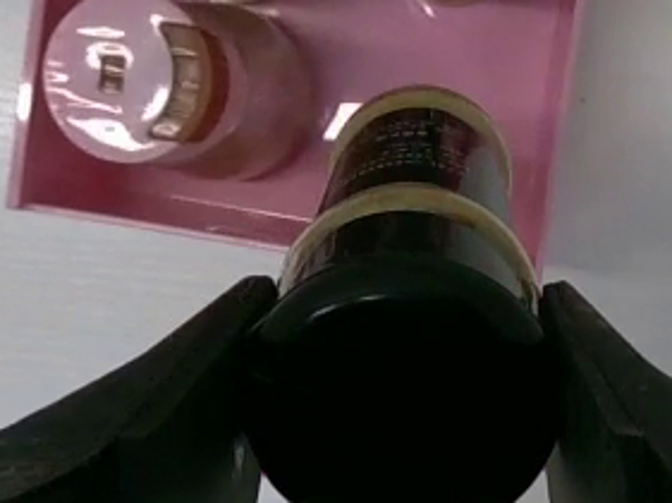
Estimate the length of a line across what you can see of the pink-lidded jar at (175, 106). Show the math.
Physical span ≈ 4.4 cm
Edge pixels: (167, 163), (192, 4)
Span in the image = √((192 − 167)² + (163 − 4)²) = 161 px
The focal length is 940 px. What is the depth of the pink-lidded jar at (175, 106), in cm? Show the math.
Depth = focal length × physical span / span in the image = 940 × 4.4 / 161 = 25.7 cm
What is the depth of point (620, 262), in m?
0.358
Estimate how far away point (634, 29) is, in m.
0.354
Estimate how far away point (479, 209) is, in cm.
14.3
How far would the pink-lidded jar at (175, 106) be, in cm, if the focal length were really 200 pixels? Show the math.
Depth = focal length × physical span / span in the image = 200 × 4.4 / 161 = 5.5 cm
